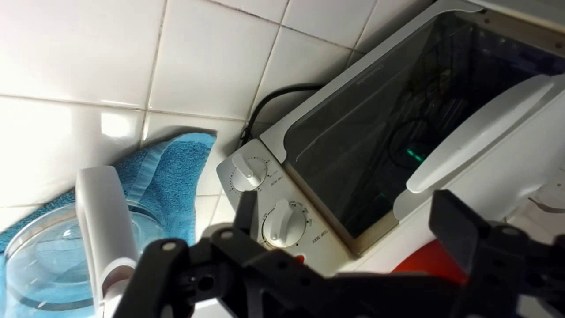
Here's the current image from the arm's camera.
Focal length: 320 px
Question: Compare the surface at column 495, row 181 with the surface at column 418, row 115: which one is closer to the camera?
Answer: The surface at column 495, row 181.

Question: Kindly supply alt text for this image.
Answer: A tilted view from above a black gripper shows a white countertop oven, a blue towel and white wall tiles.

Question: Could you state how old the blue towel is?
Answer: The photograph cannot reveal that.

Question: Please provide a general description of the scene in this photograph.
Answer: The photograph shows a white toaster oven with a dark glass front and control knobs, seen at a tilted angle against a white tiled wall. To the left are a blue towel and a clear, round, lidded item with a white handle beside it. Black gripper parts extend across the lower edge of the view, with a red object partly visible behind them.

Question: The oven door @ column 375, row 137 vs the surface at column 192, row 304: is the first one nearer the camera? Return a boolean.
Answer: False

